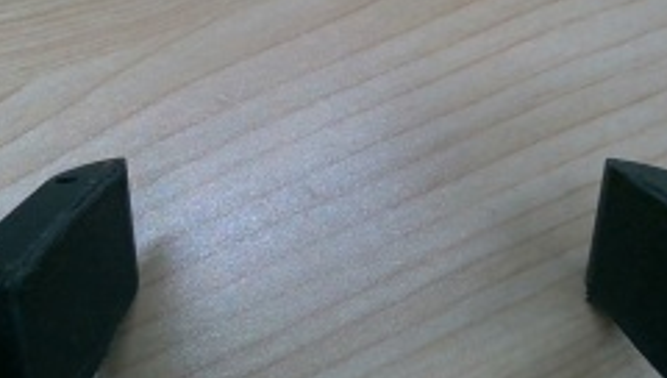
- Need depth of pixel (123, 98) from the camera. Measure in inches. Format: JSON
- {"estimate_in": 4.6}
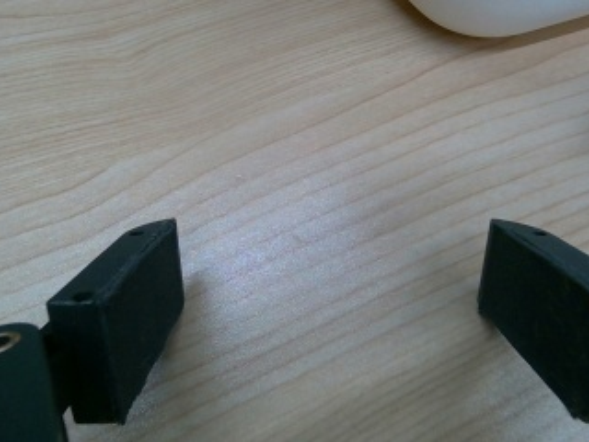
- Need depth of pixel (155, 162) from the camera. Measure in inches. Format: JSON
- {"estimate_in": 4.9}
